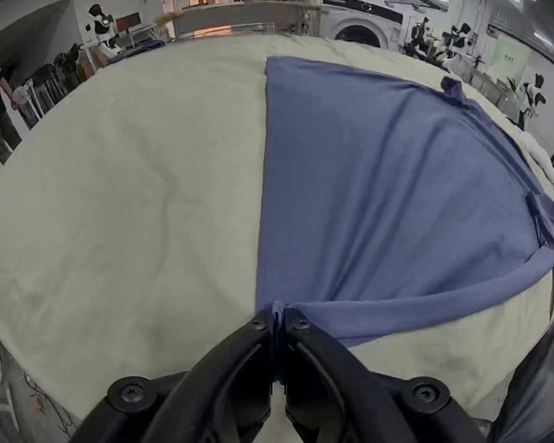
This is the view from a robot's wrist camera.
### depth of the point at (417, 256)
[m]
0.175 m

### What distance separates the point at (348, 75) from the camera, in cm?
28.5 cm

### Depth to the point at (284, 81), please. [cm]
25.6 cm

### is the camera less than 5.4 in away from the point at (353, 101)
No

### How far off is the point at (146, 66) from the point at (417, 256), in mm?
653 mm

